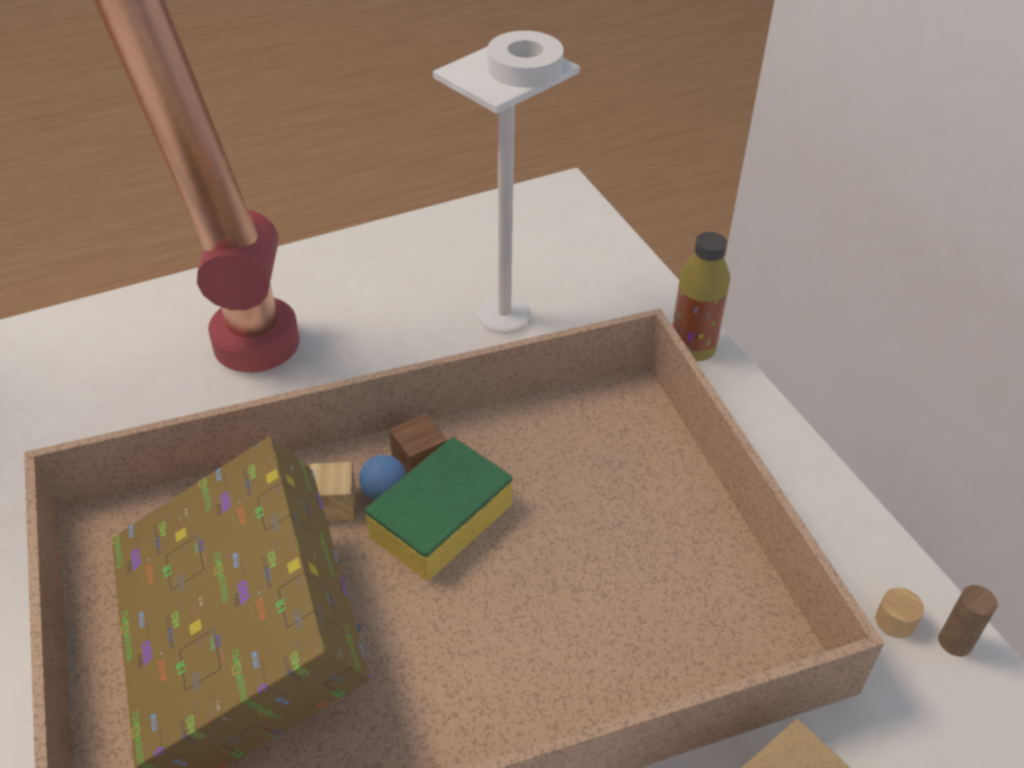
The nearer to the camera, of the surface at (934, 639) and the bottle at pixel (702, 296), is the surface at (934, 639).
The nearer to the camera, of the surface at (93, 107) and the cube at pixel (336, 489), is the cube at pixel (336, 489).
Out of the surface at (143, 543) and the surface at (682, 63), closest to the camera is the surface at (143, 543).
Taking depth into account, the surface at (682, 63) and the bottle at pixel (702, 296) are 259 cm apart.
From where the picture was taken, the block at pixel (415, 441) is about 98 cm away.
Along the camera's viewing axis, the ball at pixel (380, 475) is 95 cm out.
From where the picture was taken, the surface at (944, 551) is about 137 cm away.
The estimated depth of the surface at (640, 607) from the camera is 91 cm.
